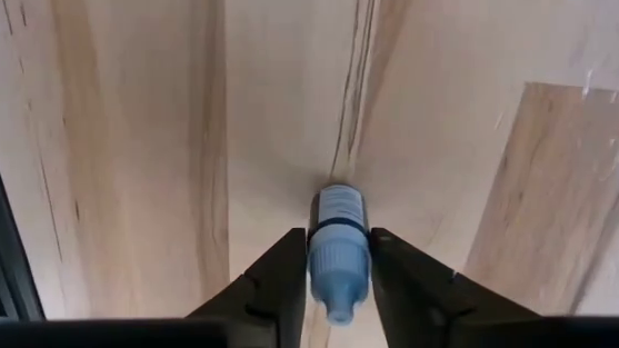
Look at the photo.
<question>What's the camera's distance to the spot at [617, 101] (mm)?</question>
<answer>100 mm.</answer>
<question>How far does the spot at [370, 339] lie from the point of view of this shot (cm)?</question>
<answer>14.9 cm.</answer>
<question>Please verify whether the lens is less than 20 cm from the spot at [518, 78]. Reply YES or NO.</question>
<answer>YES.</answer>
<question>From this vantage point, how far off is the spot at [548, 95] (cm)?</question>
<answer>10.2 cm.</answer>
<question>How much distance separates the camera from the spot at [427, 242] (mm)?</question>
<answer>126 mm.</answer>
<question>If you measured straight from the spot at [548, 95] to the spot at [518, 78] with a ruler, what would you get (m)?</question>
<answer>0.010 m.</answer>
